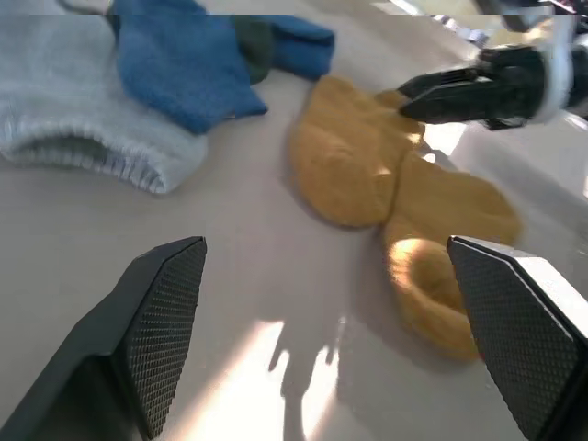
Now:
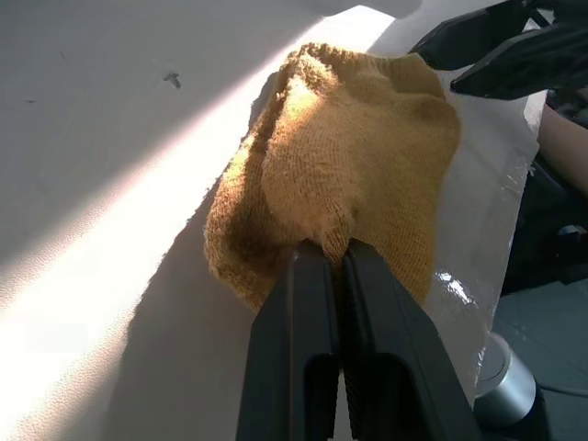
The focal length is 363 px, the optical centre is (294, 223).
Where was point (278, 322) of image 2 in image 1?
on the gripper
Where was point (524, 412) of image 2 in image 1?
out of view
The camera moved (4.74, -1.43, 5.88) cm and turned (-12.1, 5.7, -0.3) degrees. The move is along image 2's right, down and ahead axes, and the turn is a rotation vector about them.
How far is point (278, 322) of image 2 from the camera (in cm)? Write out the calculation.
Match in image 1: it moves with the camera, so can't triangulate
Depth by eye ≈ 6.6 cm
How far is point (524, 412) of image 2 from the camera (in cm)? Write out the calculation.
Match in image 1: out of view, so can't triangulate
Depth by eye ≈ 30.4 cm
